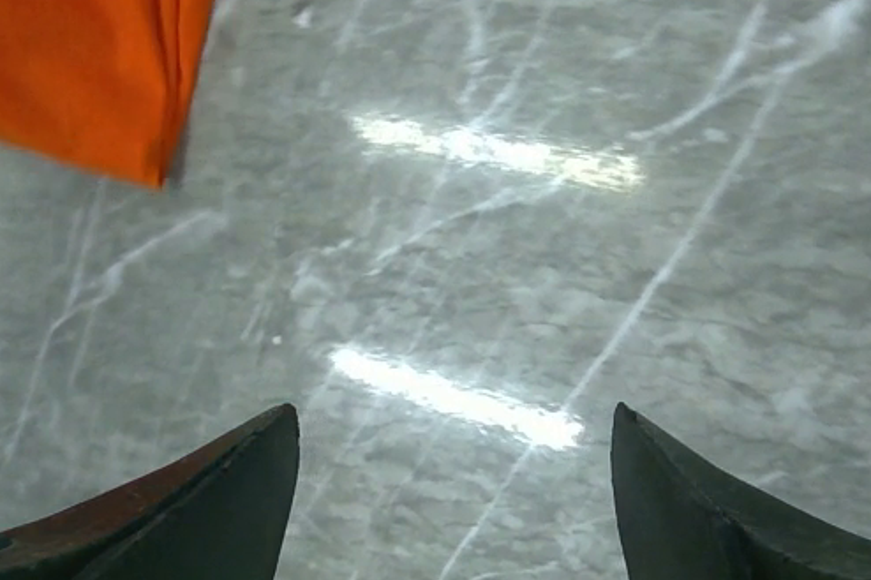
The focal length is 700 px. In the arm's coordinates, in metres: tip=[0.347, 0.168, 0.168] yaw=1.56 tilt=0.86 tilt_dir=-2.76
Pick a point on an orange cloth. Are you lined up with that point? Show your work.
Orange cloth: pixel (52, 32)
Going straight down, the gripper lands at: (617, 345)
Error right in the image ≈ -0.268 m
Error up in the image ≈ 0.146 m
Image right, in the arm's axes = (cos(yaw), sin(yaw)) = (cos(1.56), sin(1.56)) = (0.011, 1.000)
Image up, in the arm's axes = (-sin(yaw), cos(yaw)) = (-1.000, 0.011)
Move = error right · image right + error up · image up = -0.268 · (0.011, 1.000) + 0.146 · (-1.000, 0.011) = (-0.149, -0.266) m
New position = tip + move = (0.347, 0.168) + (-0.149, -0.266) = (0.198, -0.098) m
Length of the move = √((-0.149)² + (-0.266)²) = 0.305 m
Lined up (within 0.02 m)? 0.305 ≥ 0.02, so no
